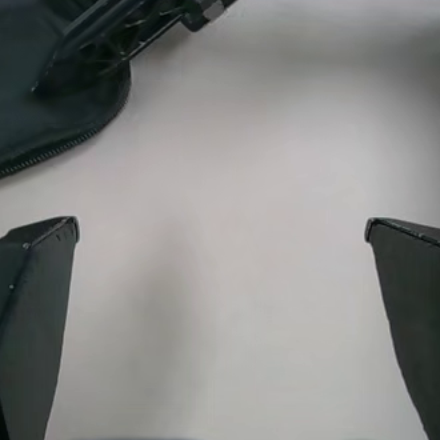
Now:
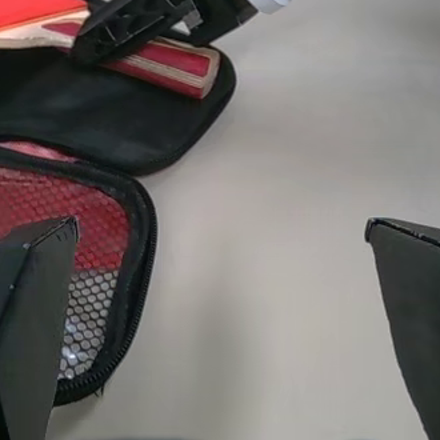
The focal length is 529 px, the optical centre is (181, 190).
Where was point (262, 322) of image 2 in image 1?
[149, 167]
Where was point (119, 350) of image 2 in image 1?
[15, 170]
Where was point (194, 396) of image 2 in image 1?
[79, 216]
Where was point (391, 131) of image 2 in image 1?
[288, 40]
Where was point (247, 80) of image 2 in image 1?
out of view
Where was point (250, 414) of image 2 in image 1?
[127, 234]
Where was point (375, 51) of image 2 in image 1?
out of view
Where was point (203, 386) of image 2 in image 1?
[89, 209]
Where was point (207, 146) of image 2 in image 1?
hidden
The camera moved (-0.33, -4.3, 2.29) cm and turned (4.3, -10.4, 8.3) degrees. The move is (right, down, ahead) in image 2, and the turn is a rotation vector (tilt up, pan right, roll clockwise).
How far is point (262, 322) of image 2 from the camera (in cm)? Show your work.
Match in image 1: (149, 167)
Lens distortion: small
Without the rotation = (149, 167) rotated by (-4.3, 10.4, -8.3) degrees = (245, 205)
Shift in y = 205 − 322 = -117 px
Pixels from centre = 205 − 190 = 15 px
Depth = (focal length × move down − pixels from centre × move ahead) / shift = (529 × (-4.3) − 15 × 2.29) / (-117) = (-2274.7 − 34.35) / (-117) = -2309.05 / (-117) = 19.7 cm
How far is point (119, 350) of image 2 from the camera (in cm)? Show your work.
Match in image 1: (15, 170)
Lens distortion: small
Without the rotation = (15, 170) rotated by (-4.3, 10.4, -8.3) degrees = (117, 226)
Shift in y = 226 − 350 = -124 px
Pixels from centre = 226 − 190 = 36 px
Depth = (focal length × move down − pixels from centre × move ahead) / shift = (529 × (-4.3) − 36 × 2.29) / (-124) = (-2274.7 − 82.44) / (-124) = -2357.14 / (-124) = 19.0 cm
